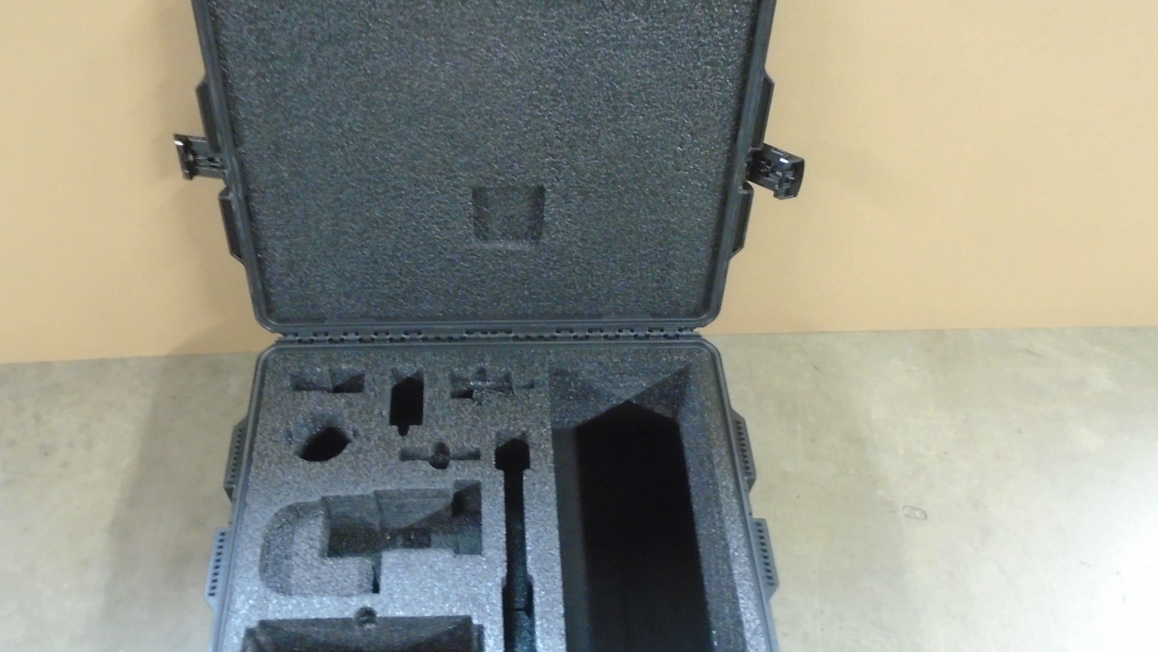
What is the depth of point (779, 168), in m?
1.10
